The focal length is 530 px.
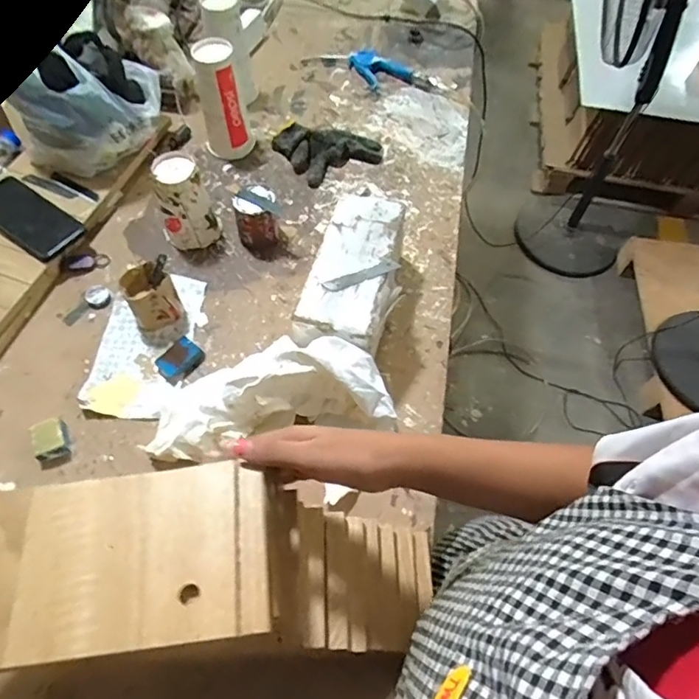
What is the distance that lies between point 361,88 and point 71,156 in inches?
22.61

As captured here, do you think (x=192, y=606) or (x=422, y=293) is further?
(x=422, y=293)

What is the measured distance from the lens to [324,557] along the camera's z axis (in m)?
0.497

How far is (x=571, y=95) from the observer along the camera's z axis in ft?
7.748

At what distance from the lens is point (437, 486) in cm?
43.0

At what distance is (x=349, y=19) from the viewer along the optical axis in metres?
1.212

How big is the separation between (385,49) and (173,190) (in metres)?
0.672

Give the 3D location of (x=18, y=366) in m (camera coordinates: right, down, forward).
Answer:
(-0.448, 0.022, 0.710)

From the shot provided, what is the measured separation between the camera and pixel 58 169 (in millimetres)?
850

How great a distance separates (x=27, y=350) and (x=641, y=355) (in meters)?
1.750

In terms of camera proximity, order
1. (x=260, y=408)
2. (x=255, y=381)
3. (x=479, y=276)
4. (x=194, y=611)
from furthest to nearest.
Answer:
(x=479, y=276), (x=260, y=408), (x=255, y=381), (x=194, y=611)

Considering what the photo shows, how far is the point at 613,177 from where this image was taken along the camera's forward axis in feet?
6.944

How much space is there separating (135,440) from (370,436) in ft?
1.249

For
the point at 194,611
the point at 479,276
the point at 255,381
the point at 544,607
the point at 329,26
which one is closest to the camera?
the point at 544,607

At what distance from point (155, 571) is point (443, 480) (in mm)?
224

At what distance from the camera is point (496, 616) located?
0.299 metres

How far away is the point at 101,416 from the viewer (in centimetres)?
67.6

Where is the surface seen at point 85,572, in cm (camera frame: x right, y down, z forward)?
(-18.7, 15.8, 37.1)

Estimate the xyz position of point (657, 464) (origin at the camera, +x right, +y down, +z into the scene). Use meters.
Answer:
(0.178, 0.067, 0.304)

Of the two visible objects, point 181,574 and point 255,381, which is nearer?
point 181,574

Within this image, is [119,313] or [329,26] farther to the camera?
[329,26]

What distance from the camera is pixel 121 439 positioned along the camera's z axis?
25.93 inches

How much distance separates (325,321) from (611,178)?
1967 millimetres
